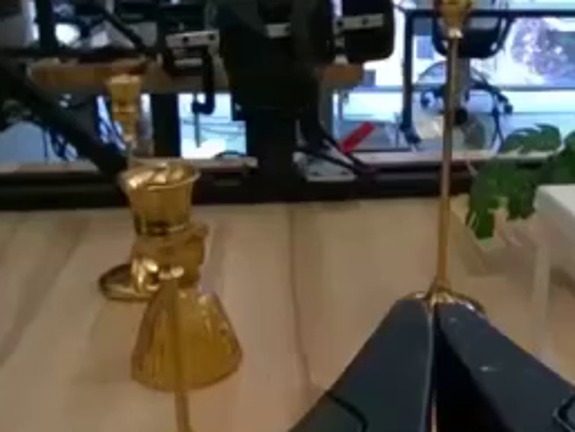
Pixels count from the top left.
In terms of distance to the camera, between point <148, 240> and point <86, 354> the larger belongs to point <86, 354>.
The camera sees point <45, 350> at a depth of fifty centimetres.
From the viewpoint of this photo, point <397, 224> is seventy-one centimetres away.
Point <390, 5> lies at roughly fifty-seven centimetres from the camera.
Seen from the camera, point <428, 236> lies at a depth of sixty-seven centimetres.
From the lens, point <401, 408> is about seven centimetres away.
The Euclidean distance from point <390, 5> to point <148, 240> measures thirty-four centimetres.
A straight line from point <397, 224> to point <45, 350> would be thirty-four centimetres long.
